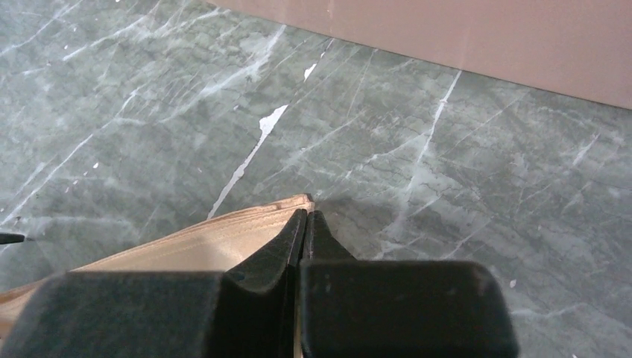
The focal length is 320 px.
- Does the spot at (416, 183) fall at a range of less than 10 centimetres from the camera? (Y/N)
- N
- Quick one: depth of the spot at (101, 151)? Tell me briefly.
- Seen from the camera, the spot at (101, 151) lies at a depth of 22.8 centimetres.
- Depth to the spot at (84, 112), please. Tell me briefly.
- The estimated depth of the spot at (84, 112) from the camera is 24.0 centimetres.
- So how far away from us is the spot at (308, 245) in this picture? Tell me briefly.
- In camera coordinates, the spot at (308, 245) has a depth of 9.9 centimetres.
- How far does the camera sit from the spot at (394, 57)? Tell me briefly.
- Along the camera's viewing axis, the spot at (394, 57) is 17.7 centimetres out.
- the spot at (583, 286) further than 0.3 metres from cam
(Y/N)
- N
